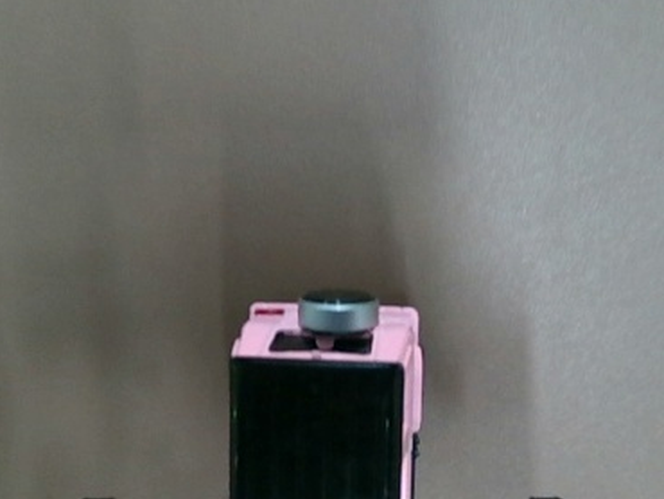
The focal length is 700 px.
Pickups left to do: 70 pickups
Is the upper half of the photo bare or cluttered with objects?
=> It is bare.
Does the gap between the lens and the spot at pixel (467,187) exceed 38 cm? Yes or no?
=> no
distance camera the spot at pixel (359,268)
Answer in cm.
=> 21.6
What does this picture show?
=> It shows a pink object that looks like a toy jeep, with a glossy black panel and a grey round piece at one end, against a plain greyish-brown surface.
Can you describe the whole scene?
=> A pink and black object resembling a toy vehicle sits at the bottom centre of the view, partly cut off by the lower edge. A grey round piece is at its upper end, near a small red patch. The rest is a plain greyish-brown surface with soft shadows.
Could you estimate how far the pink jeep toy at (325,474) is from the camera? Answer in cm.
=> 16.8
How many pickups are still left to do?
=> There are 70 pickups left to do.
